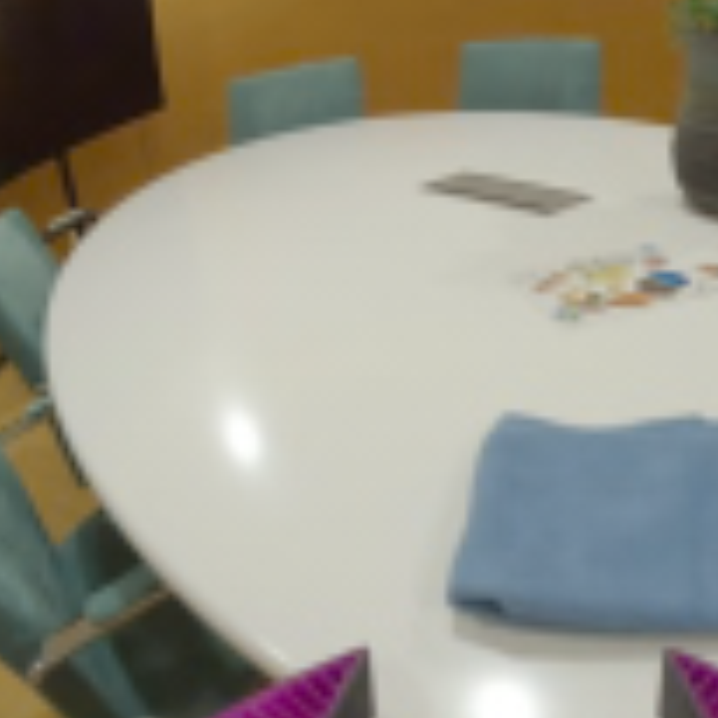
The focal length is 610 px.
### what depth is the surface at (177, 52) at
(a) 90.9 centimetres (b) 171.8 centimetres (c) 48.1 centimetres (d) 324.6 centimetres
(d)

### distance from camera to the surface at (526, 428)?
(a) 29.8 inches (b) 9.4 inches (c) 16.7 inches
(c)

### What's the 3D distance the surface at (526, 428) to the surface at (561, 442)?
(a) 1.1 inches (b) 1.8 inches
(a)

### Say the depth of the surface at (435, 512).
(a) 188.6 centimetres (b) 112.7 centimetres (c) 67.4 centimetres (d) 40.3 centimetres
(d)

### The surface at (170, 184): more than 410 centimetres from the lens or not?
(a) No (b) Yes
(a)

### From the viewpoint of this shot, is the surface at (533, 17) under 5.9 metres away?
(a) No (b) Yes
(b)

